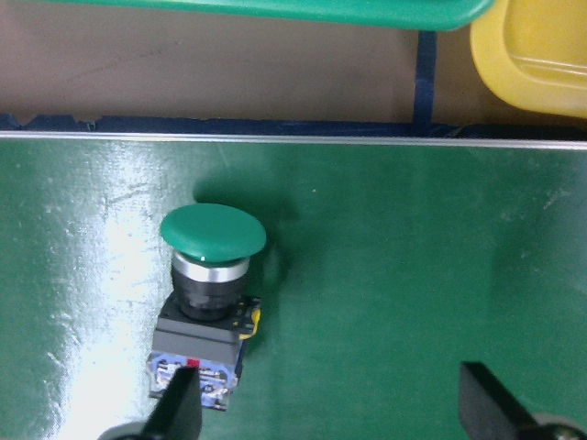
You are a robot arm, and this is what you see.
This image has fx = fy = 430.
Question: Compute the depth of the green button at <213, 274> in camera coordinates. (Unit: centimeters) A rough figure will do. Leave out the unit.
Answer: 16

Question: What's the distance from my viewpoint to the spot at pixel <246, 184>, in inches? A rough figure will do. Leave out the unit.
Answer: 7

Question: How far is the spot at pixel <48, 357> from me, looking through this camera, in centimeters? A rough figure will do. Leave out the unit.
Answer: 20

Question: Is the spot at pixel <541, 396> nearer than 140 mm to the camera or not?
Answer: nope

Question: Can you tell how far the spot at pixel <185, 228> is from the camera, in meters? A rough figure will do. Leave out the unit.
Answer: 0.16

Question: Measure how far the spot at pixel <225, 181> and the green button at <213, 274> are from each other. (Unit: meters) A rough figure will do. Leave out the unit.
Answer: 0.04

